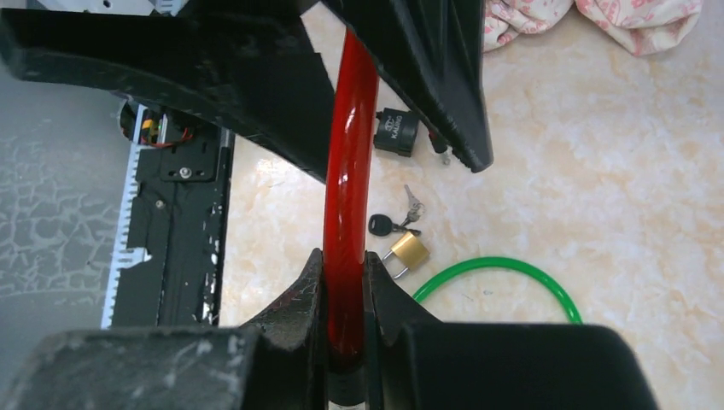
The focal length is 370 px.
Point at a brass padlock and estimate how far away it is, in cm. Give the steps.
Position in the image: (408, 248)
Endpoints: (393, 245), (414, 267)
Size in pixels = sqrt((414 - 393)^2 + (267 - 245)^2) = 30 px
Real size ≈ 3.5 cm
Distance from the camera = focal length * real size / size in pixels = 370 * 3.5 / 30 = 43.2 cm
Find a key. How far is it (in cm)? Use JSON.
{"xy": [381, 225], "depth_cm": 44.5}
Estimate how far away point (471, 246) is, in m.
0.441
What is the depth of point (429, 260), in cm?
43.8
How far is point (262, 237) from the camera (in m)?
0.451
